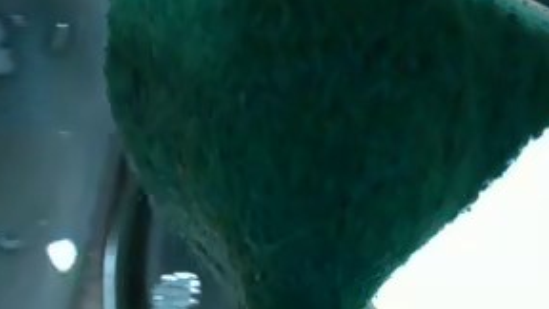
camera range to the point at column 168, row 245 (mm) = 274
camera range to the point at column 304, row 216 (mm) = 72
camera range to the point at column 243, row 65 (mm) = 69
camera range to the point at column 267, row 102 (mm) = 69
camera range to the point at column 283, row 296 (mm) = 74
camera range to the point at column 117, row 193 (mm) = 271
